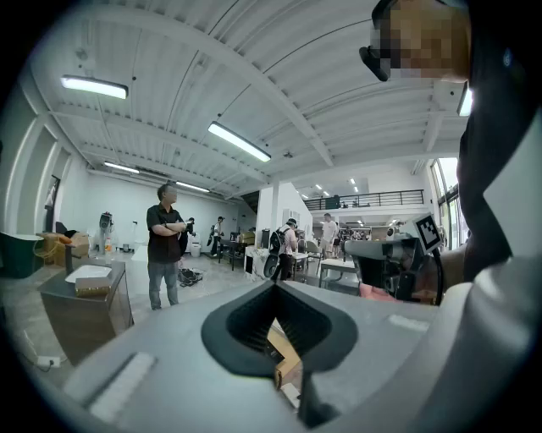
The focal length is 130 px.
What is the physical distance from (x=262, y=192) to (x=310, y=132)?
2.745 m

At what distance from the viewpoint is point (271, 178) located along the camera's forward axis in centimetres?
364.9

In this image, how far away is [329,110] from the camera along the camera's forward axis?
1.338 meters

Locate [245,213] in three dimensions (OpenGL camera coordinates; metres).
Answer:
(-1.314, 0.234, -5.854)

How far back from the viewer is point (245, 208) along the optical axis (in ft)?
19.297

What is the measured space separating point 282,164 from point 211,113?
189.0 centimetres

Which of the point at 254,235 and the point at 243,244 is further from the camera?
the point at 254,235

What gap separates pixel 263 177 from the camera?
3.570 m

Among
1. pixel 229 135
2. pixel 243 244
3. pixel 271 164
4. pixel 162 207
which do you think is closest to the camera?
pixel 162 207

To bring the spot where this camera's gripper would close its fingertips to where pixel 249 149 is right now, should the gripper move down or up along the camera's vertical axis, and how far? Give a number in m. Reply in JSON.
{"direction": "up", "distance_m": 1.208}

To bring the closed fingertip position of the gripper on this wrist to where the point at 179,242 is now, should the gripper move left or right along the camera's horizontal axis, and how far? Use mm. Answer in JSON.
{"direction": "left", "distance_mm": 1145}

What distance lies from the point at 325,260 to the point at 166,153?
4.363 metres

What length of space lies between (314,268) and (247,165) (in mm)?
3317

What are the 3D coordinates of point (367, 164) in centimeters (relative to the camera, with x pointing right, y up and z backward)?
(181.8, 105.3, -203.4)

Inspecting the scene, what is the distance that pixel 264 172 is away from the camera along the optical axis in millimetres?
3514

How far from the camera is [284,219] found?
4746 mm

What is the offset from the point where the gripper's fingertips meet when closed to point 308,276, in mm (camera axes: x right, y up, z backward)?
(779, -1234, -2530)

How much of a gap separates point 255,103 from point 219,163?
81.72 inches

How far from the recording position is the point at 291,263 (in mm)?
2391

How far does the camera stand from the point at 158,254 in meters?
1.070

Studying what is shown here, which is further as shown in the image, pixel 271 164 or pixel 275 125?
pixel 271 164

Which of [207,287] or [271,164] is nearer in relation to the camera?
[207,287]

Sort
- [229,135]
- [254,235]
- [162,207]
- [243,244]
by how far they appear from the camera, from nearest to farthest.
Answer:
[162,207]
[229,135]
[243,244]
[254,235]

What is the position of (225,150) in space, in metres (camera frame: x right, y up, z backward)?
(-1.046, 1.492, -2.511)

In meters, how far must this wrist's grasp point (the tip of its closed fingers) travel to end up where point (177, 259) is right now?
1.666

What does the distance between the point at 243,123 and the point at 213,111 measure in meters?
0.500

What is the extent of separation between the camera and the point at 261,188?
4.037 meters
